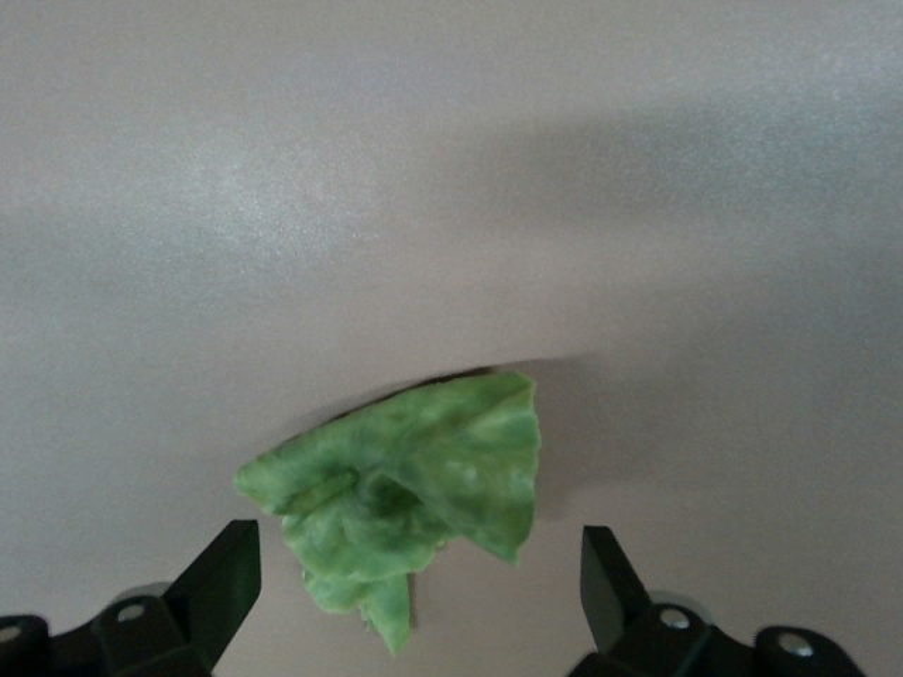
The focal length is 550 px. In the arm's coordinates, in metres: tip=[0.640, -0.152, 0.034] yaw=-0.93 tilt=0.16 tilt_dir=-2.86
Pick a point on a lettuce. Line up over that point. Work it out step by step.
Lettuce: pixel (402, 497)
Spot straight below the gripper: (429, 508)
Offset right in the image ≈ -0.009 m
Offset up in the image ≈ 0.005 m
Image right, in the arm's axes = (cos(yaw), sin(yaw)) = (cos(-0.93), sin(-0.93)) = (0.598, -0.802)
Image up, in the arm's axes = (-sin(yaw), cos(yaw)) = (0.802, 0.598)
Move = offset right × image right + offset up × image up = -0.009 × (0.598, -0.802) + 0.005 × (0.802, 0.598) = (-0.001, 0.010) m
Target = tip + move = (0.640, -0.152) + (-0.001, 0.010) = (0.639, -0.142) m
Distance to move = √((-0.001)² + 0.010²) = 0.010 m
Already lined up (within 0.02 m)? 0.010 < 0.02, so yes
